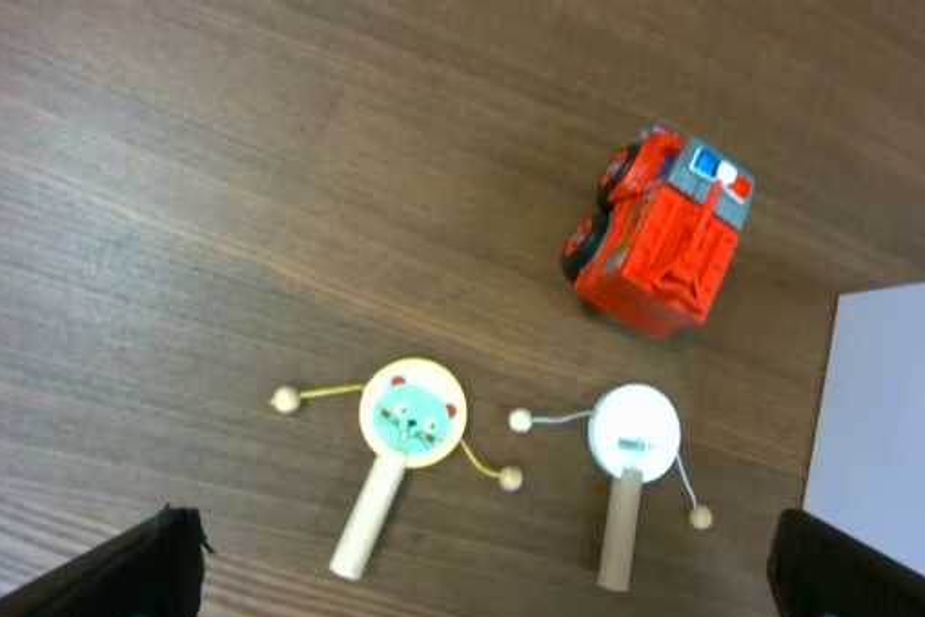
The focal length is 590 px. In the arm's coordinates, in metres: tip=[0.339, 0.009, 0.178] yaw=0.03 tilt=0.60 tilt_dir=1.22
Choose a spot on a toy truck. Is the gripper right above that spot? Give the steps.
Toy truck: pixel (649, 248)
Where the gripper would land: (390, 439)
Error right in the picture ≈ 0.100 m
Error up in the picture ≈ 0.083 m
Picture right, in the arm's axes = (cos(yaw), sin(yaw)) = (cos(0.03), sin(0.03)) = (1.000, 0.030)
Picture up, in the arm's axes = (-sin(yaw), cos(yaw)) = (-0.030, 1.000)
Move = error right × picture right + error up × picture up = 0.100 × (1.000, 0.030) + 0.083 × (-0.030, 1.000) = (0.098, 0.086) m
Target = tip + move = (0.339, 0.009) + (0.098, 0.086) = (0.437, 0.095) m
Length of the move = √(0.098² + 0.086²) = 0.130 m
Lined up (within 0.02 m)? 0.130 ≥ 0.02, so no
